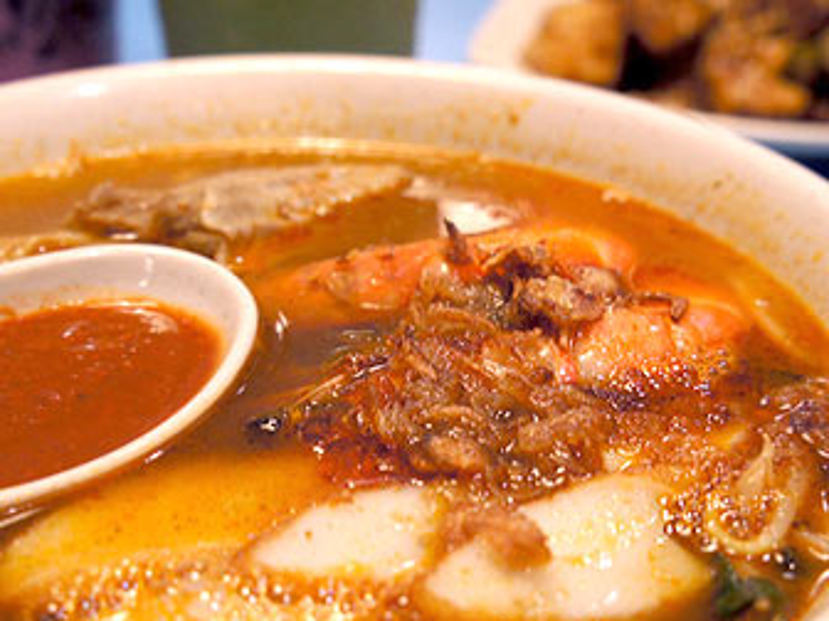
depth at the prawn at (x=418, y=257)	23 centimetres
